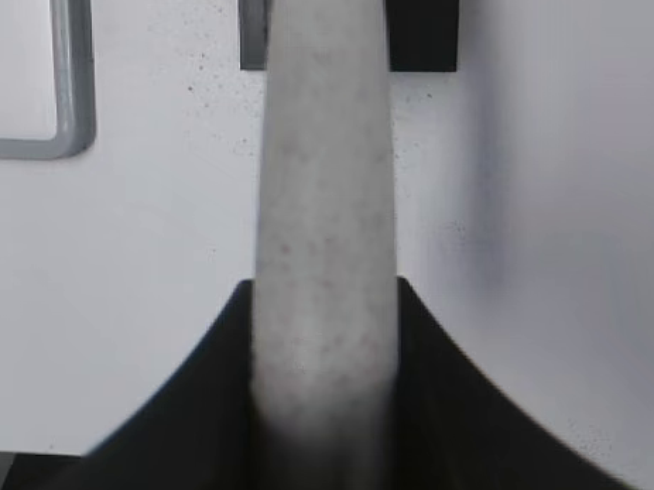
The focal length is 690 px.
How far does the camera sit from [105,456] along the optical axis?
0.072m

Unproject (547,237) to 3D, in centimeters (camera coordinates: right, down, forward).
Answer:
(8.2, -0.3, 25.7)

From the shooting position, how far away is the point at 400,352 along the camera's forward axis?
0.304ft

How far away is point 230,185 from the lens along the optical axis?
26.2 cm

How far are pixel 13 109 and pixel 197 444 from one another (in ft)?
0.716

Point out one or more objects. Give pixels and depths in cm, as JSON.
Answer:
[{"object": "knife", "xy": [322, 130], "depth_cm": 7.6}]

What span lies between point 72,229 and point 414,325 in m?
0.206

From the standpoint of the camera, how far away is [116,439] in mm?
76

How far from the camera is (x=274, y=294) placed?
0.262 ft

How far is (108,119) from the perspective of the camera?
0.258 m

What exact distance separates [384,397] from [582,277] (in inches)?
7.80

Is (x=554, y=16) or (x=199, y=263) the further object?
(x=199, y=263)

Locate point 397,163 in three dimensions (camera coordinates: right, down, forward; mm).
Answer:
(26, -30, 254)

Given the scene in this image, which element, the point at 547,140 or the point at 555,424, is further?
the point at 555,424

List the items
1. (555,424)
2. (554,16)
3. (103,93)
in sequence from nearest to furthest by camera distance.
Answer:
1. (554,16)
2. (103,93)
3. (555,424)

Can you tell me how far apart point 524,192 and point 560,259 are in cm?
2.9

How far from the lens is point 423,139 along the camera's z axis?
9.88 inches

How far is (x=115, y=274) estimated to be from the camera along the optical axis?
275 mm
